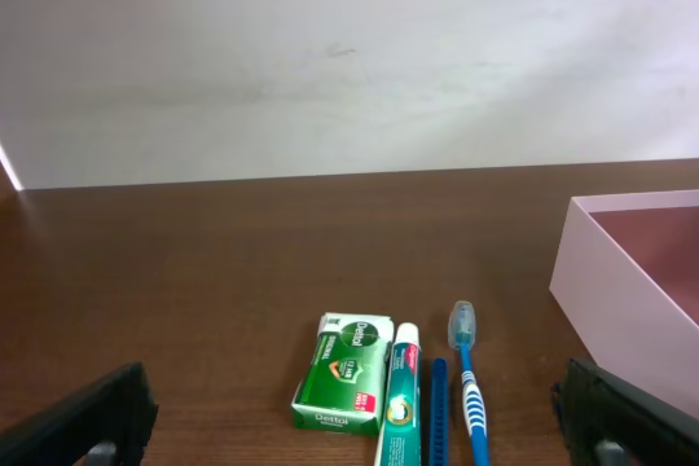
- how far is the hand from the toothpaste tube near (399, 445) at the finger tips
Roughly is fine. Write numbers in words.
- Seven inches
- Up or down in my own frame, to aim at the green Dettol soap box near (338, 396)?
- Down
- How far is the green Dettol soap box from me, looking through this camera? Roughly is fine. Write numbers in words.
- Ten inches
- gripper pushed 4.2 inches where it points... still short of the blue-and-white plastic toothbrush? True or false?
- True
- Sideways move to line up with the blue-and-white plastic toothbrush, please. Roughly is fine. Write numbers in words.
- Three inches right
